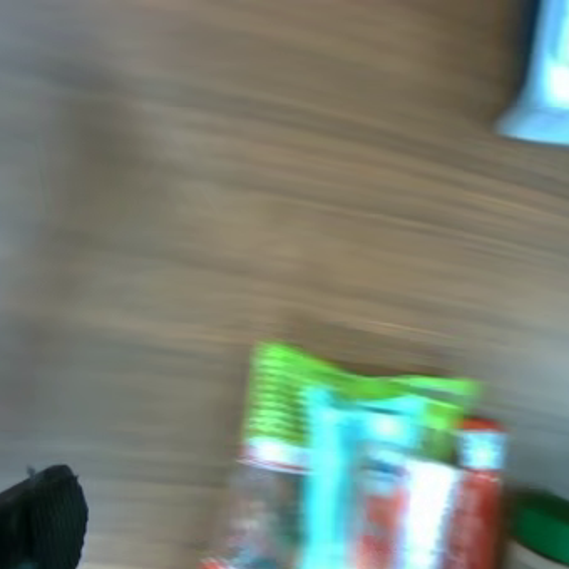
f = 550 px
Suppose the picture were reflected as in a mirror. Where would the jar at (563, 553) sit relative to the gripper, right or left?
Left.
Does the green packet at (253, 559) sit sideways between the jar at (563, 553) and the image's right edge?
No.
